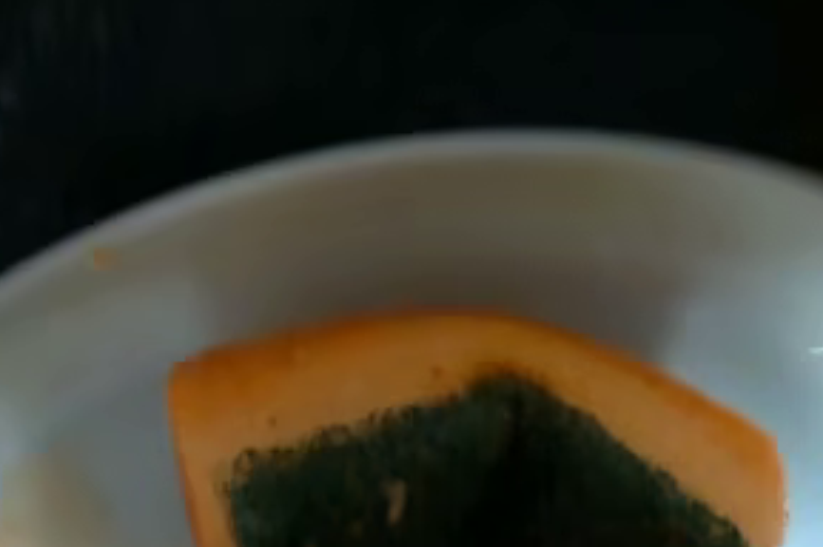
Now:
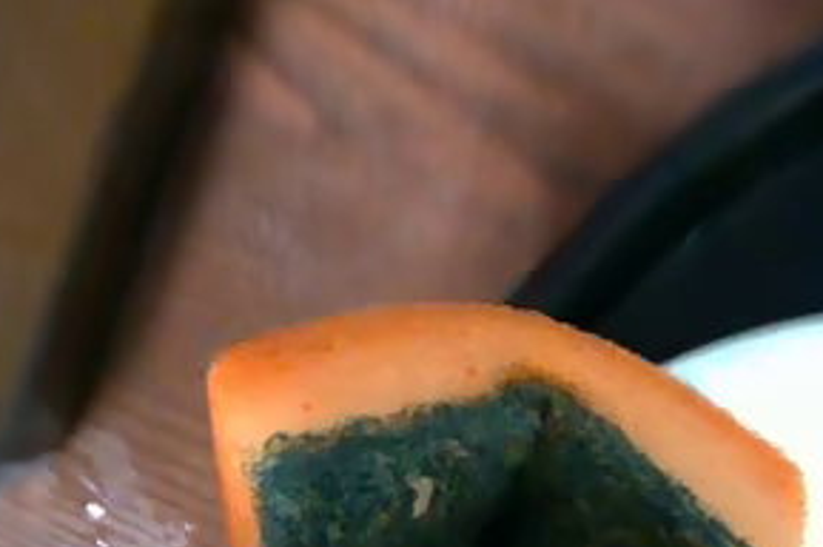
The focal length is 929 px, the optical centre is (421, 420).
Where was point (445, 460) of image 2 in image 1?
moved
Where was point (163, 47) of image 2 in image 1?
out of view
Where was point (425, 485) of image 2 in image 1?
moved
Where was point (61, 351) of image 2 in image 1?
out of view
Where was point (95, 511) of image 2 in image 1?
out of view
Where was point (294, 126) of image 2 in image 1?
out of view
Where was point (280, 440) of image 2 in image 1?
moved
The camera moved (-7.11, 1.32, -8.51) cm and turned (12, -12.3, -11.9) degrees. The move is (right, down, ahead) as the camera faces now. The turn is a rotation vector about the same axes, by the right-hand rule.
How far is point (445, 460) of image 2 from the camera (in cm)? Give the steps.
Same point in image 1: it moved, so can't triangulate
Estimated depth ≈ 6.9 cm
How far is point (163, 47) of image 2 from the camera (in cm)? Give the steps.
Same point in image 1: out of view, so can't triangulate
Estimated depth ≈ 19.6 cm
